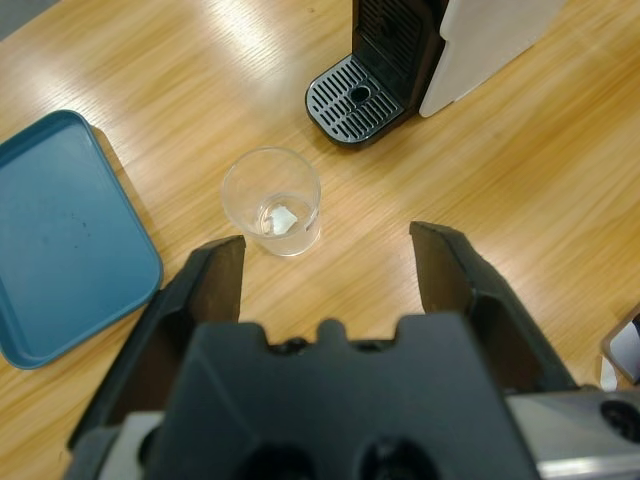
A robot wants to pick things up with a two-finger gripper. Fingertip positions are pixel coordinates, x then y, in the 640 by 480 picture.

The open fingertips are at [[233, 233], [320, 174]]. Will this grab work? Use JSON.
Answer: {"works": true}

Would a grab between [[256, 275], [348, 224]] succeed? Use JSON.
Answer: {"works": false, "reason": "slips"}

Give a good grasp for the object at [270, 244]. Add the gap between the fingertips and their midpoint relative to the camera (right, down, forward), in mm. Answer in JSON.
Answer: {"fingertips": [[225, 222], [322, 174]], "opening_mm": 90, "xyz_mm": [-43, -50, 246]}

